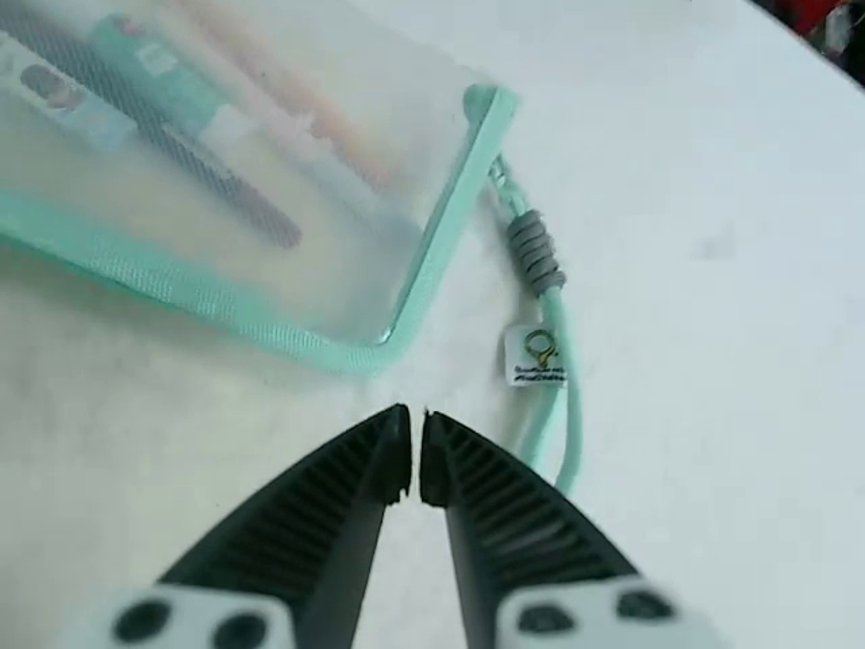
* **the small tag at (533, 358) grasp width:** 2.1 centimeters
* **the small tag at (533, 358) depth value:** 24.9 centimeters
